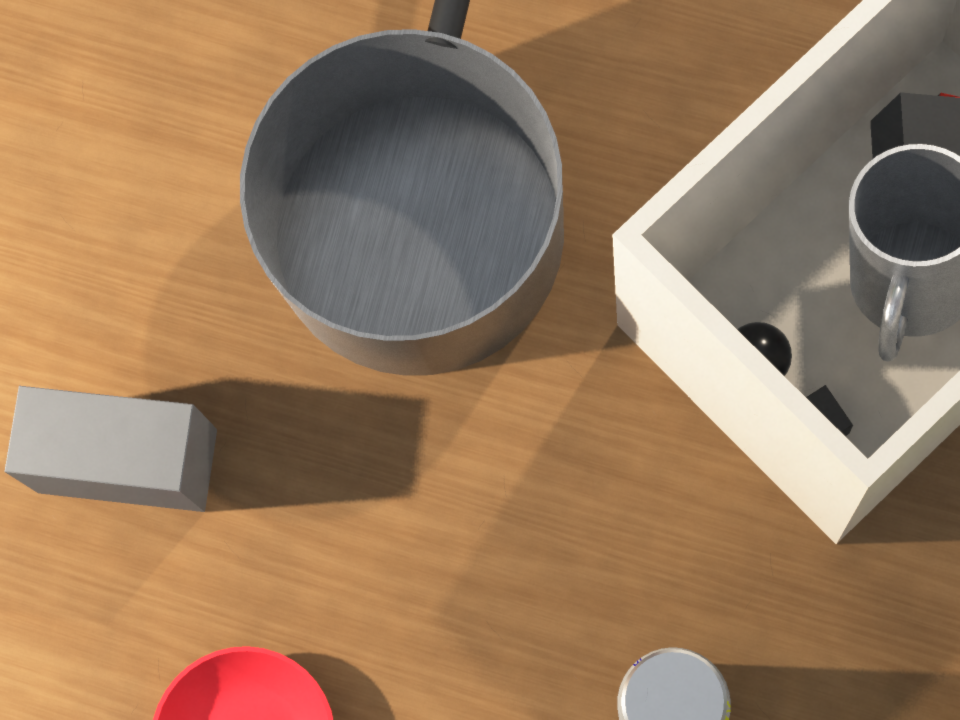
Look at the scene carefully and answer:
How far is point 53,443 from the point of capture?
144.6cm

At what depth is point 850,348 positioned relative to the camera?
4.943 feet

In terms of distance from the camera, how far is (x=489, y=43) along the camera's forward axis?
1572 millimetres

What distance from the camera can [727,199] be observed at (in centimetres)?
141.5

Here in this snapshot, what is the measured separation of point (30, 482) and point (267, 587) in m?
0.17

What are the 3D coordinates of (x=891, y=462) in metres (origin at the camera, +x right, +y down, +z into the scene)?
(0.224, 0.056, 1.271)

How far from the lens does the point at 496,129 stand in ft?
5.10

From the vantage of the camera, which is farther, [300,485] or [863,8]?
[300,485]

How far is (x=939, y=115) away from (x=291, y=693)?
1.766 ft

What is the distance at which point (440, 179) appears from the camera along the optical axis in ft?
5.08

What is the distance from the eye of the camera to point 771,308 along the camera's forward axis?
59.68 inches

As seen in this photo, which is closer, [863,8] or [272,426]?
[863,8]

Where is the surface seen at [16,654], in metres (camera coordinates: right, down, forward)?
(-0.299, 0.190, 1.504)

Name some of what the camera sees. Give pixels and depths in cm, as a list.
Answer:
- block (111, 448): 144.3 cm
- mug (908, 227): 141.8 cm

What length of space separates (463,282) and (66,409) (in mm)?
273

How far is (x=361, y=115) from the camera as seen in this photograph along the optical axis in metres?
1.56

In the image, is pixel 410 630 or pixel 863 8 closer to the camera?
pixel 863 8

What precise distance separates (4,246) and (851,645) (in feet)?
2.02
